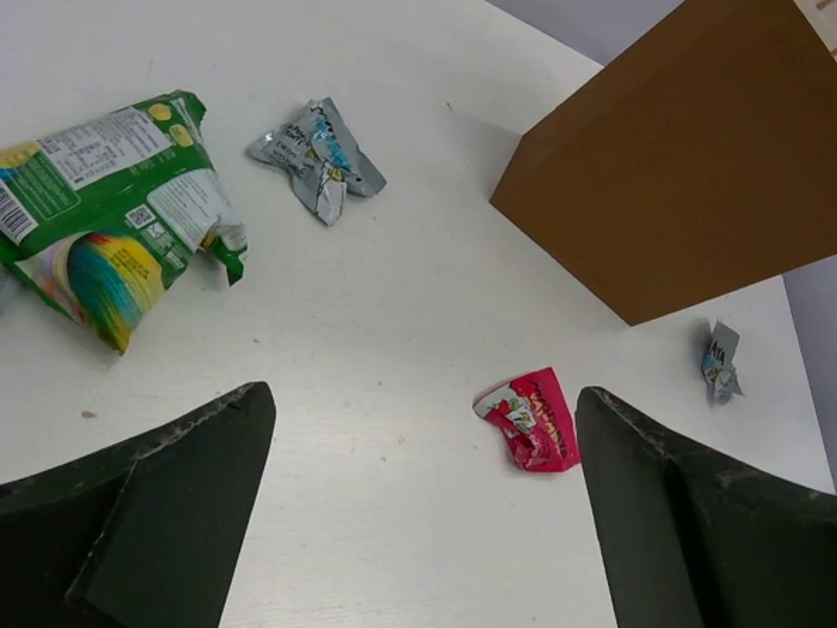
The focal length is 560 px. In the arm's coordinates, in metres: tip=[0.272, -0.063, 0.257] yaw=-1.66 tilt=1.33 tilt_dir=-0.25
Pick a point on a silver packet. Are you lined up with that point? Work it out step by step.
Silver packet: at (318, 157)
Going straight down, the gripper lands at: (218, 490)
Error right in the picture ≈ 0.030 m
Error up in the picture ≈ 0.248 m
Picture right, in the arm's axes = (cos(yaw), sin(yaw)) = (cos(-1.66), sin(-1.66)) = (-0.089, -0.996)
Picture up, in the arm's axes = (-sin(yaw), cos(yaw)) = (0.996, -0.089)
Move = error right × picture right + error up × picture up = 0.030 × (-0.089, -0.996) + 0.248 × (0.996, -0.089) = (0.244, -0.052) m
Target = tip + move = (0.272, -0.063) + (0.244, -0.052) = (0.516, -0.115) m
Length of the move = √(0.244² + (-0.052)²) = 0.249 m
Lined up (within 0.02 m)? 0.249 ≥ 0.02, so no
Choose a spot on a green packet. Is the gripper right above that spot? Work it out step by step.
Green packet: at (113, 202)
Going straight down, the gripper lands at: (218, 490)
Error right in the picture ≈ -0.090 m
Error up in the picture ≈ 0.144 m
Picture right, in the arm's axes = (cos(yaw), sin(yaw)) = (cos(-1.66), sin(-1.66)) = (-0.089, -0.996)
Picture up, in the arm's axes = (-sin(yaw), cos(yaw)) = (0.996, -0.089)
Move = error right × picture right + error up × picture up = -0.090 × (-0.089, -0.996) + 0.144 × (0.996, -0.089) = (0.151, 0.077) m
Target = tip + move = (0.272, -0.063) + (0.151, 0.077) = (0.423, 0.014) m
Length of the move = √(0.151² + 0.077²) = 0.169 m
Lined up (within 0.02 m)? 0.169 ≥ 0.02, so no
